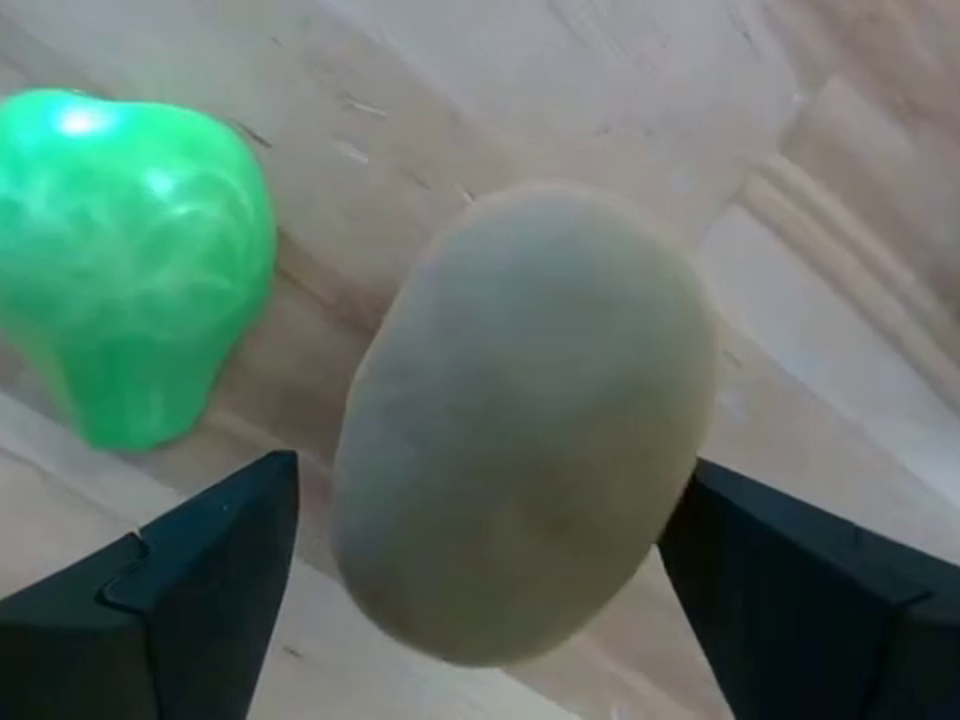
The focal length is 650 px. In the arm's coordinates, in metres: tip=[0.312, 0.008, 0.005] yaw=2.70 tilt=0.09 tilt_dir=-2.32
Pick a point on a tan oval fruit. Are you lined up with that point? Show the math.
Tan oval fruit: at (533, 397)
Where the gripper would land: (485, 469)
Error right in the picture ≈ 0.001 m
Error up in the picture ≈ 0.023 m
Picture right, in the arm's axes = (cos(yaw), sin(yaw)) = (cos(2.70), sin(2.70)) = (-0.904, 0.427)
Picture up, in the arm's axes = (-sin(yaw), cos(yaw)) = (-0.427, -0.904)
Move = error right × picture right + error up × picture up = 0.001 × (-0.904, 0.427) + 0.023 × (-0.427, -0.904) = (-0.011, -0.020) m
Goal = tip + move = (0.312, 0.008) + (-0.011, -0.020) = (0.301, -0.012) m
Distance to move = √((-0.011)² + (-0.020)²) = 0.023 m
Lined up (within 0.02 m)? 0.023 ≥ 0.02, so no
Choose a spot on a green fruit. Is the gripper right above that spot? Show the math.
Green fruit: at (115, 229)
Where the gripper would land: (485, 469)
Error right in the picture ≈ -0.055 m
Error up in the picture ≈ 0.041 m
Picture right, in the arm's axes = (cos(yaw), sin(yaw)) = (cos(2.70), sin(2.70)) = (-0.904, 0.427)
Picture up, in the arm's axes = (-sin(yaw), cos(yaw)) = (-0.427, -0.904)
Move = error right × picture right + error up × picture up = -0.055 × (-0.904, 0.427) + 0.041 × (-0.427, -0.904) = (0.032, -0.061) m
Goal = tip + move = (0.312, 0.008) + (0.032, -0.061) = (0.344, -0.053) m
Distance to move = √(0.032² + (-0.061)²) = 0.069 m
Lined up (within 0.02 m)? 0.069 ≥ 0.02, so no
